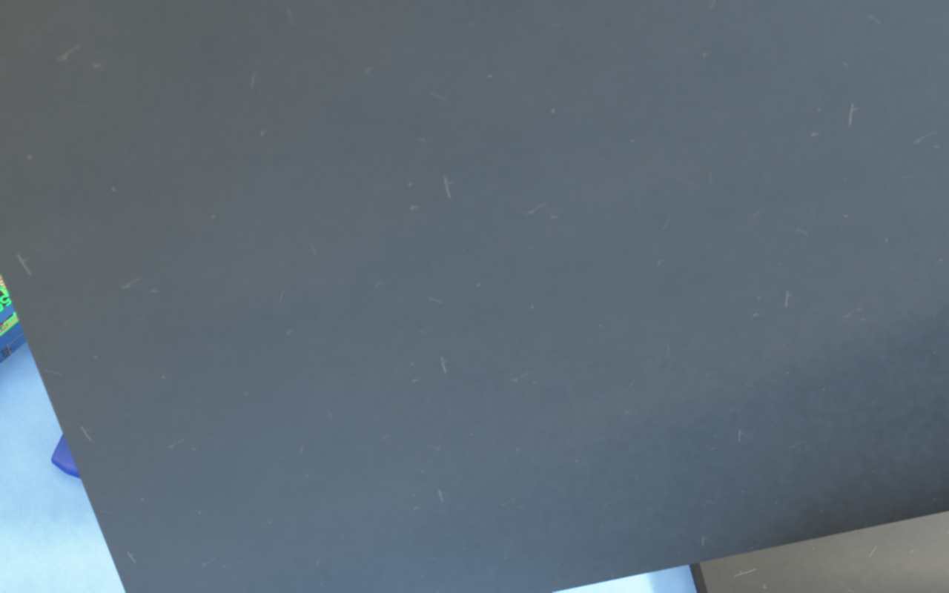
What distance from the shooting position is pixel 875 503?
584 mm

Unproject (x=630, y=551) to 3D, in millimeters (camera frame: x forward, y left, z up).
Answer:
(574, -43, -70)

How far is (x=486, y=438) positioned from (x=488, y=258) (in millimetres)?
89

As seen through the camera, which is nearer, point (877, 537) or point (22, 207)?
point (22, 207)

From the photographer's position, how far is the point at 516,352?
0.44 metres

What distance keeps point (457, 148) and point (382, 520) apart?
0.17 metres

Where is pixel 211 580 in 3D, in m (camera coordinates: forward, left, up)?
(0.521, 0.065, -0.071)

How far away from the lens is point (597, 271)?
41.4cm

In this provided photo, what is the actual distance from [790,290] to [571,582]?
171mm

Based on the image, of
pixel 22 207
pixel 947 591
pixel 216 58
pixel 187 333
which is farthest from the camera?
pixel 947 591

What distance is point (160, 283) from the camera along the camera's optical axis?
0.38 m

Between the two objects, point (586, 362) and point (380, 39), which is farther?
point (586, 362)

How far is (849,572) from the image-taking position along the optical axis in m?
0.70

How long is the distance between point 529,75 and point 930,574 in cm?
40.4

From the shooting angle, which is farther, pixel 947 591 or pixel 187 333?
pixel 947 591

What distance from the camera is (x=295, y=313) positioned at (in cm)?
40.1

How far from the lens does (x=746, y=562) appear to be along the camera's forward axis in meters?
0.70

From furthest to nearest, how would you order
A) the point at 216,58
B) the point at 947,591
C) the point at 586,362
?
the point at 947,591 > the point at 586,362 > the point at 216,58

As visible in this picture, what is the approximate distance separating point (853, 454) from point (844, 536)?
16.7cm

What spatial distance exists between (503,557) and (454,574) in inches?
0.57

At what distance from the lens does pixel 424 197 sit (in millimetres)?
372

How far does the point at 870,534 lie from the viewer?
70.4cm

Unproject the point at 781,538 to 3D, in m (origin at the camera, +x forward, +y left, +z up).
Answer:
(0.593, -0.087, -0.068)
